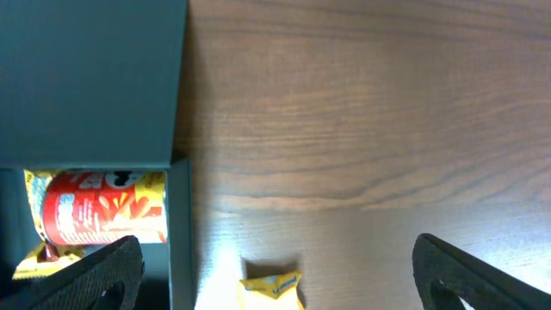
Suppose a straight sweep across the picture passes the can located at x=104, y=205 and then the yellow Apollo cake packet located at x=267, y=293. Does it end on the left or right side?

Right.

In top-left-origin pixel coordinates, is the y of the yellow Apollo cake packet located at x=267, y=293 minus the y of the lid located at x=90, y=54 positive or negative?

Positive.

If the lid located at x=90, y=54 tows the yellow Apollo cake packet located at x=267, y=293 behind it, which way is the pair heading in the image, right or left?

Left.

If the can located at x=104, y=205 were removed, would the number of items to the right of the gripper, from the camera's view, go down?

No.

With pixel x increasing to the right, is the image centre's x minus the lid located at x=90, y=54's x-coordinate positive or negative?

Positive.

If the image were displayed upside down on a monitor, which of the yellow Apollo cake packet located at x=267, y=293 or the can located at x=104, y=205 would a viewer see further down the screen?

The can.

